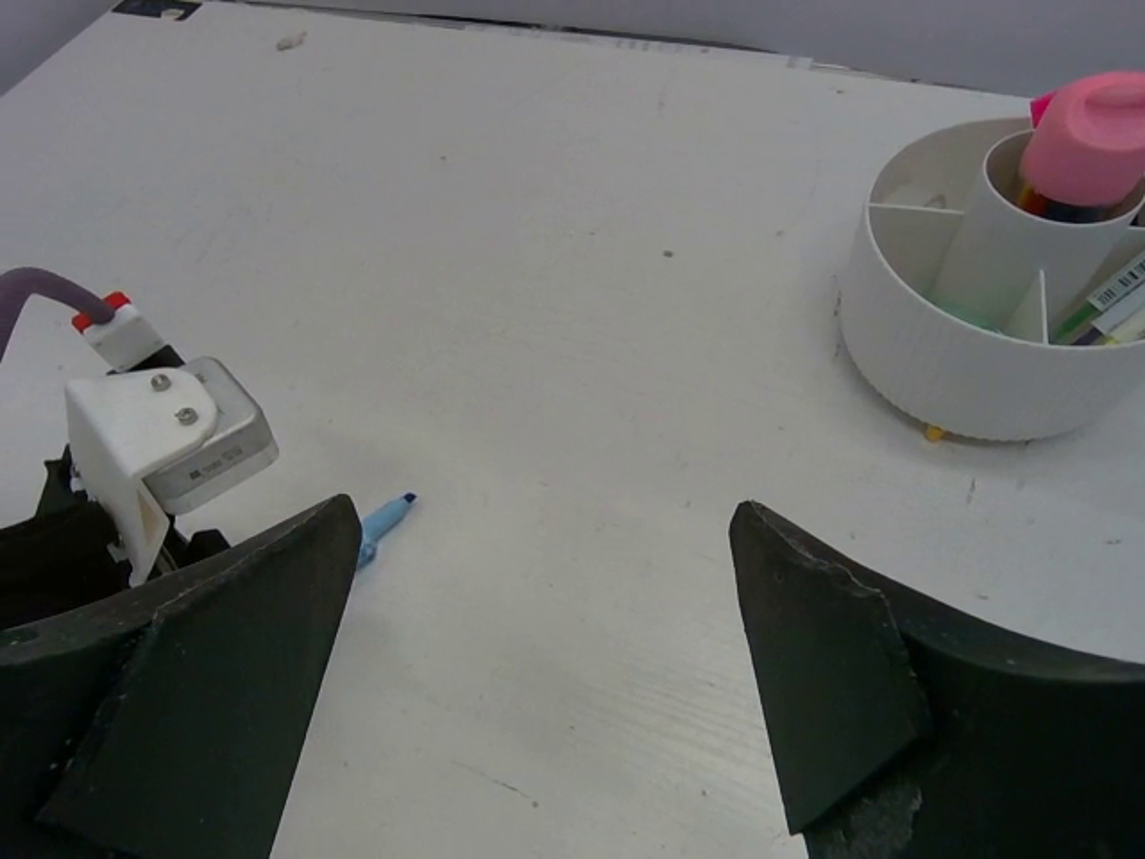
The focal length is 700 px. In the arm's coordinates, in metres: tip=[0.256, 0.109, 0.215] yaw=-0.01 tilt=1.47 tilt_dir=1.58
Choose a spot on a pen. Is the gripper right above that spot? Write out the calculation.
Pen: at (380, 523)
Where the gripper would land: (622, 720)
Gap right in the image ~ -0.127 m
Gap up in the image ~ 0.101 m
Image right, in the arm's axes = (cos(yaw), sin(yaw)) = (cos(-0.01), sin(-0.01)) = (1.000, -0.010)
Image up, in the arm's axes = (-sin(yaw), cos(yaw)) = (0.010, 1.000)
Move = gap right * image right + gap up * image up = -0.127 * (1.000, -0.010) + 0.101 * (0.010, 1.000) = (-0.126, 0.102) m
Target = tip + move = (0.256, 0.109) + (-0.126, 0.102) = (0.130, 0.211) m
Distance to move = sqrt((-0.126)**2 + 0.102**2) = 0.162 m
Lined up (within 0.02 m)? 0.162 >= 0.02, so no
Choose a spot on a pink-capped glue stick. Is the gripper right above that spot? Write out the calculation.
Pink-capped glue stick: at (1083, 160)
Where the gripper would land: (622, 720)
Gap right in the image ~ 0.193 m
Gap up in the image ~ 0.167 m
Image right, in the arm's axes = (cos(yaw), sin(yaw)) = (cos(-0.01), sin(-0.01)) = (1.000, -0.010)
Image up, in the arm's axes = (-sin(yaw), cos(yaw)) = (0.010, 1.000)
Move = gap right * image right + gap up * image up = 0.193 * (1.000, -0.010) + 0.167 * (0.010, 1.000) = (0.195, 0.165) m
Target = tip + move = (0.256, 0.109) + (0.195, 0.165) = (0.451, 0.274) m
Distance to move = sqrt(0.195**2 + 0.165**2) = 0.255 m
Lined up (within 0.02 m)? 0.255 >= 0.02, so no
